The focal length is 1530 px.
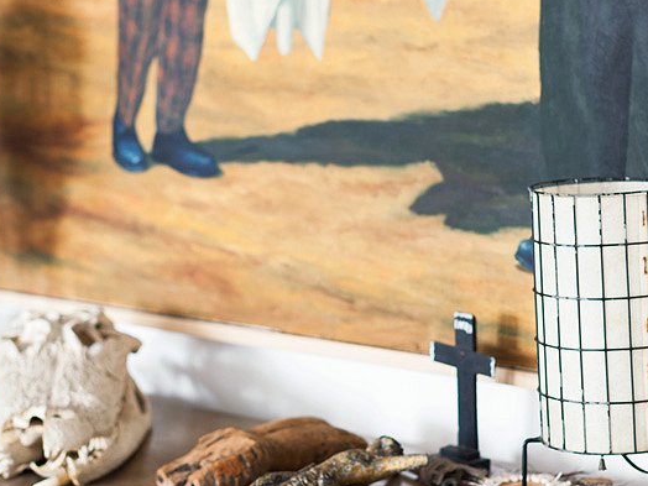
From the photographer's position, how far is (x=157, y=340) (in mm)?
2253

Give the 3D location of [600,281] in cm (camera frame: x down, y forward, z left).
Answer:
(4, 154, -28)

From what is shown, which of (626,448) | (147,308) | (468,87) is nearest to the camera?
(626,448)

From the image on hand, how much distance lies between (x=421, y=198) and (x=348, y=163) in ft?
0.39

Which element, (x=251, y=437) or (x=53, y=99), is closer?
(x=251, y=437)

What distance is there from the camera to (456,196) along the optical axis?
186cm

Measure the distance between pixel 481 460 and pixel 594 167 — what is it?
37 cm

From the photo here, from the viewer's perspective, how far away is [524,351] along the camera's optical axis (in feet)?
6.00

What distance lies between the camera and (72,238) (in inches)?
89.4

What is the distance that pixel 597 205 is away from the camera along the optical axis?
60.2 inches

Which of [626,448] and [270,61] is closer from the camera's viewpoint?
[626,448]

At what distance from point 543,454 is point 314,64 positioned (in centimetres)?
57

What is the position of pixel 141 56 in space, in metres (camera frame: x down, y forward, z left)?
(-0.26, 2.15, 0.26)

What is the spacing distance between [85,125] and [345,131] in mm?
470

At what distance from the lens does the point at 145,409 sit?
6.51ft

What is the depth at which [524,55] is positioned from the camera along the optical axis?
5.85 ft

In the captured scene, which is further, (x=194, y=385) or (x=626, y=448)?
(x=194, y=385)

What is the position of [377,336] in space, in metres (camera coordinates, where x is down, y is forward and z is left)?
(0.12, 1.96, -0.07)

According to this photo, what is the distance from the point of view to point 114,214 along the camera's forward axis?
2.22 m

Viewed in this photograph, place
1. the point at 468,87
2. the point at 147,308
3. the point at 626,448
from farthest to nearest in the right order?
the point at 147,308 → the point at 468,87 → the point at 626,448

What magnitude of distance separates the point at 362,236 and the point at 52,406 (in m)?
0.45

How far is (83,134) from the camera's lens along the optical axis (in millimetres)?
2237

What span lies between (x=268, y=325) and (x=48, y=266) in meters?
0.42
